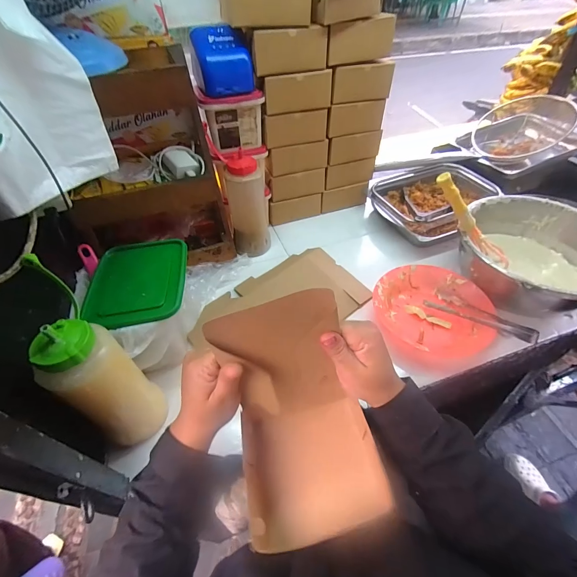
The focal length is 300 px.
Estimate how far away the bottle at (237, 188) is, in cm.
68.3
